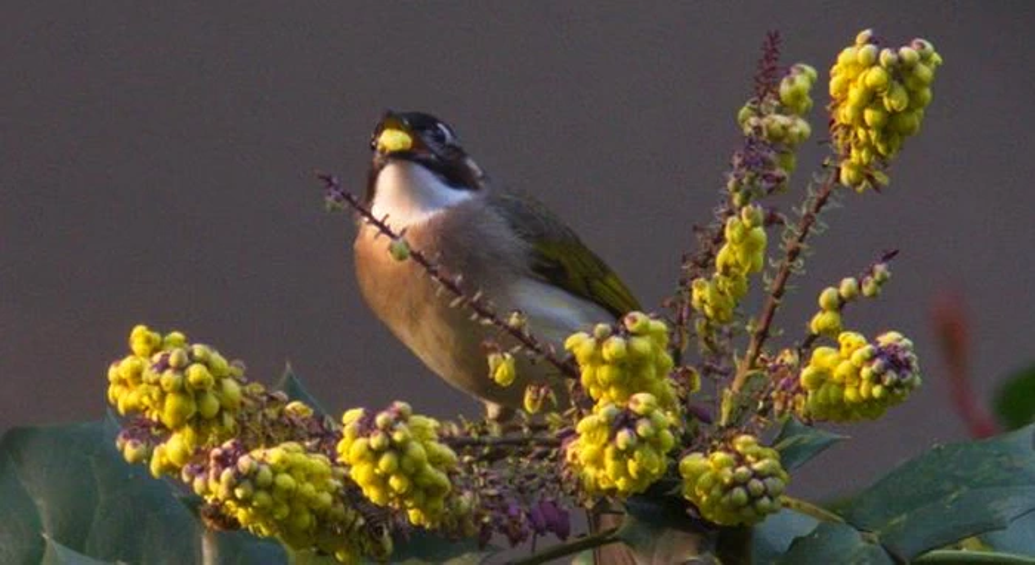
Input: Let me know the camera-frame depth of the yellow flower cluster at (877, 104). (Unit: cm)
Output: 106.6
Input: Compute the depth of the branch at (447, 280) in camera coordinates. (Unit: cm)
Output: 110.0
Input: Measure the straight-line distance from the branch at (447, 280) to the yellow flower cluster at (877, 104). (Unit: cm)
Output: 14.3
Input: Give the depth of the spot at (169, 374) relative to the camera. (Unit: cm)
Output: 104.9
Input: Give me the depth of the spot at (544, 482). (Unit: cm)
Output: 106.9
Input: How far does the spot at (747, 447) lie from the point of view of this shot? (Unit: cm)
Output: 104.9
